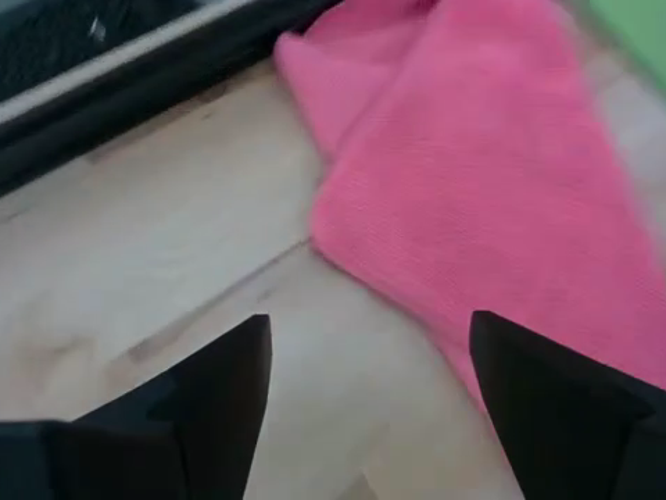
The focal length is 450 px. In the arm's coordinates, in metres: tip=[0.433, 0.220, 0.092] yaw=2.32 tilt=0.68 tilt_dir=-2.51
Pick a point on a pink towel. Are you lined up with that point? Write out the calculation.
Pink towel: pixel (476, 217)
Going straight down, the gripper lands at: (331, 366)
Error right in the image ≈ 0.067 m
Error up in the image ≈ 0.066 m
Image right, in the arm's axes = (cos(yaw), sin(yaw)) = (cos(2.32), sin(2.32)) = (-0.681, 0.732)
Image up, in the arm's axes = (-sin(yaw), cos(yaw)) = (-0.732, -0.681)
Move = error right × image right + error up × image up = 0.067 × (-0.681, 0.732) + 0.066 × (-0.732, -0.681) = (-0.094, 0.004) m
New position = tip + move = (0.433, 0.220) + (-0.094, 0.004) = (0.339, 0.224) m
Distance to move = √((-0.094)² + 0.004²) = 0.094 m
Lined up (within 0.02 m)? 0.094 ≥ 0.02, so no
